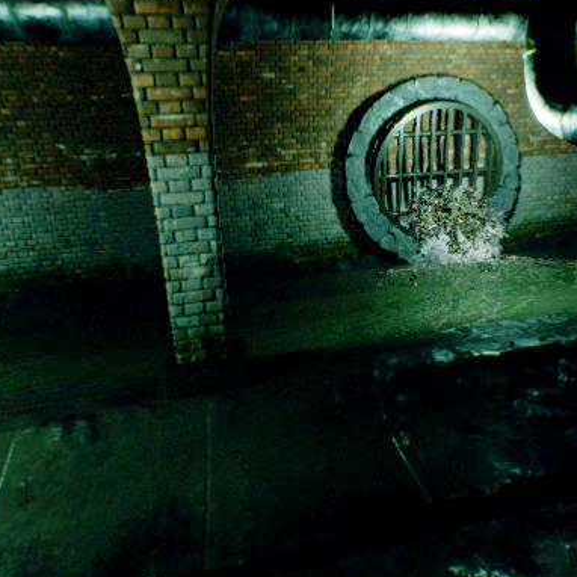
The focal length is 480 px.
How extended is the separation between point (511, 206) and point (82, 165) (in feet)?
25.2

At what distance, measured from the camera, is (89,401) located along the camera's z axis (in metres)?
3.99

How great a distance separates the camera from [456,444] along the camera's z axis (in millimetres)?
3230

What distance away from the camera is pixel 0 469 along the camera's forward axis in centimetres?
341

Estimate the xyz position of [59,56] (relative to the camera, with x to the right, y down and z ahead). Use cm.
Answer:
(-329, -341, 730)

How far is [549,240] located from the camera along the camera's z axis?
931 centimetres

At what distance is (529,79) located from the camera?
5.78 meters

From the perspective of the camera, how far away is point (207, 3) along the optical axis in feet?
10.8

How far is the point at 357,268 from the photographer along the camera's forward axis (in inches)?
352

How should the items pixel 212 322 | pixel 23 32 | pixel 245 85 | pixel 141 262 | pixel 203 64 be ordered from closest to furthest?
pixel 203 64 → pixel 212 322 → pixel 23 32 → pixel 245 85 → pixel 141 262

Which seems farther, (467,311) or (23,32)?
(467,311)

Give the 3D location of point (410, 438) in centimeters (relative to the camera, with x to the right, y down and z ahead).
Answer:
(86, 103, 334)

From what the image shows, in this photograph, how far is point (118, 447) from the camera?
3.48 m

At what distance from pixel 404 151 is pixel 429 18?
119 inches

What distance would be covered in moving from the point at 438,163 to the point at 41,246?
7.07 metres

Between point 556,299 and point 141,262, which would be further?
point 141,262

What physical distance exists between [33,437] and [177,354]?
3.39 ft

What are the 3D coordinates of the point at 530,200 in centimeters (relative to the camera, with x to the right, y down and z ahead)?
(495, -181, 922)

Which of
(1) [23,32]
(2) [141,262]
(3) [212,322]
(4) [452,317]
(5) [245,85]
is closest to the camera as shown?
(3) [212,322]

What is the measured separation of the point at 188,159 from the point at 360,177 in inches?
213

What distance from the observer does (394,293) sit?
319 inches

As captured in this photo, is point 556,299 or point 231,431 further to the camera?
point 556,299

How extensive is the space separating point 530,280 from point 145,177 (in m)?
6.87
